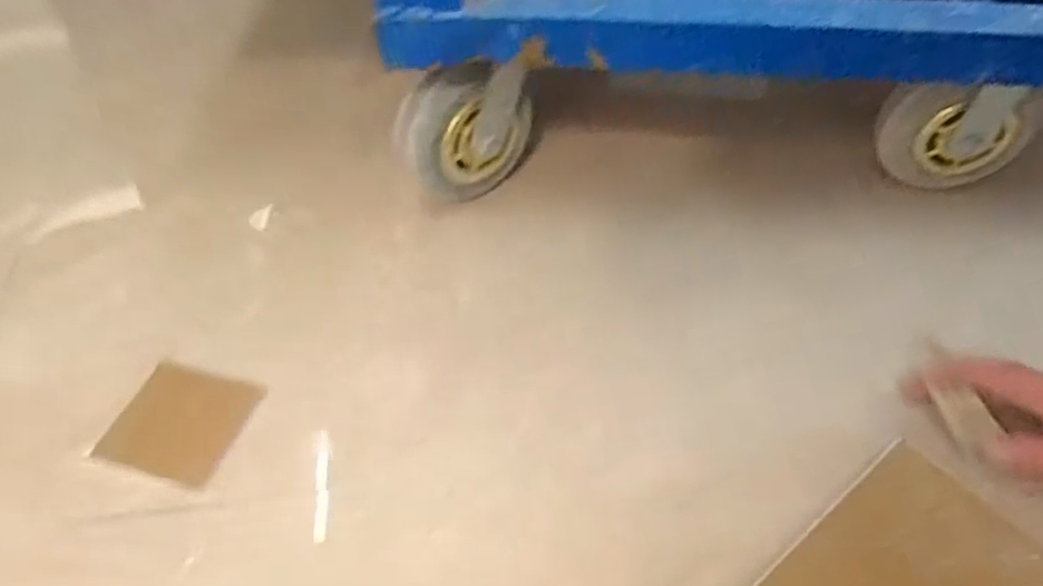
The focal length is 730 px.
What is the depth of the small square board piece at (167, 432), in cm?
53.7
